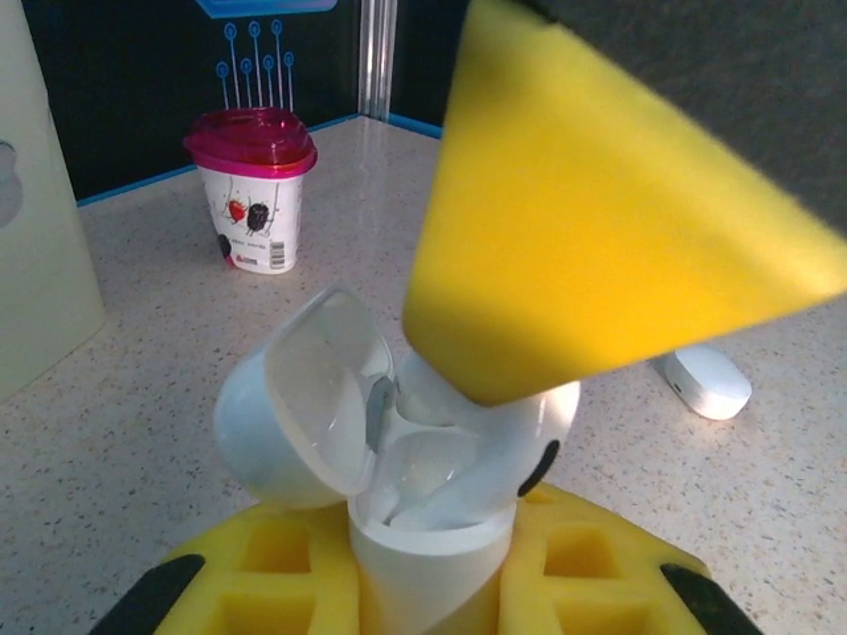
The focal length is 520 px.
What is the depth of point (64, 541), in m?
0.236
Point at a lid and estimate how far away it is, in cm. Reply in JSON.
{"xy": [248, 142], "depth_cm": 36.2}
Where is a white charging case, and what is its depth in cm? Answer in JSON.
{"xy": [704, 377], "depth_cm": 33.9}
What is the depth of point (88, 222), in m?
0.462
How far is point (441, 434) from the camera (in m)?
0.062
